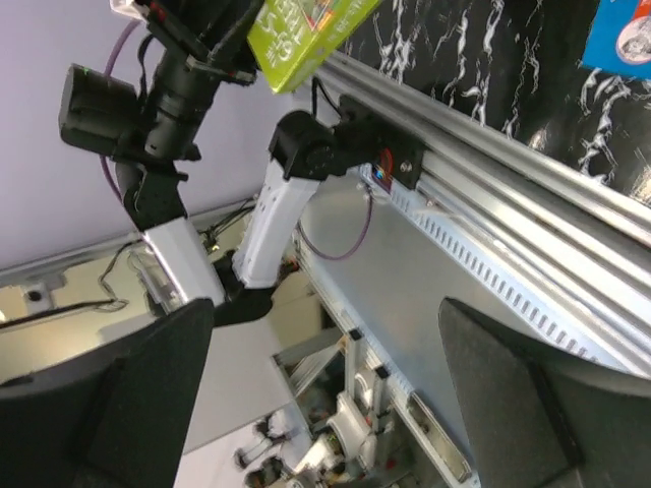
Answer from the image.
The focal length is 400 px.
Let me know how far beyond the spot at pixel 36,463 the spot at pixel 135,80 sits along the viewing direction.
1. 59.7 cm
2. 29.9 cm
1. 59.7 cm
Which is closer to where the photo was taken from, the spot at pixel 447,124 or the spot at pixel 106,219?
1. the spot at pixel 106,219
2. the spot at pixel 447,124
2. the spot at pixel 447,124
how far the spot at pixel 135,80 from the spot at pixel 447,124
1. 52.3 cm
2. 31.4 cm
1. 52.3 cm
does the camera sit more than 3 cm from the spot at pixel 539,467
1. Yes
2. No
1. Yes
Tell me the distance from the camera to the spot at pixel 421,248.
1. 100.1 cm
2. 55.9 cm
2. 55.9 cm
